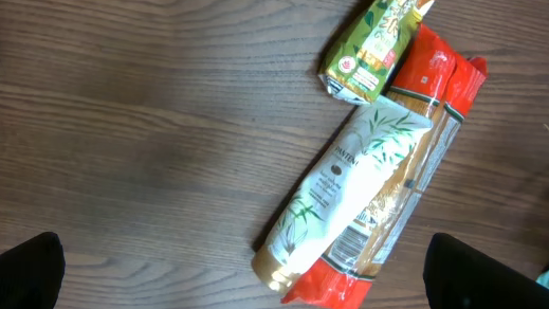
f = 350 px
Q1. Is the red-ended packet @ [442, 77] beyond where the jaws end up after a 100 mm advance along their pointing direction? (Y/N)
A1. Y

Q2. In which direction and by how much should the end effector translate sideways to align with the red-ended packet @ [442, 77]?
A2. 184 mm to the right

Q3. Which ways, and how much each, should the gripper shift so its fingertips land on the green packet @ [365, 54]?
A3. 112 mm to the right, 0 mm up, 230 mm forward

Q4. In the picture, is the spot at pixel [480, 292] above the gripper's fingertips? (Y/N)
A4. N

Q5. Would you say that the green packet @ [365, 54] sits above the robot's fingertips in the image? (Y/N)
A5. Y

